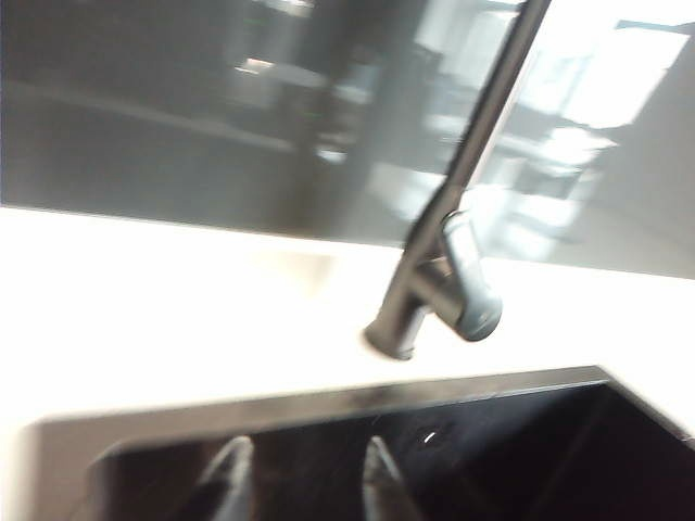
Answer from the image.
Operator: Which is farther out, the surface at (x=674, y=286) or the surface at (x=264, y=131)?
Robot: The surface at (x=674, y=286)
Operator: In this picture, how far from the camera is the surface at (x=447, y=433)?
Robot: Roughly 0.381 metres
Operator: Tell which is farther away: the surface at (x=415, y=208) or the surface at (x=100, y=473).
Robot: The surface at (x=415, y=208)
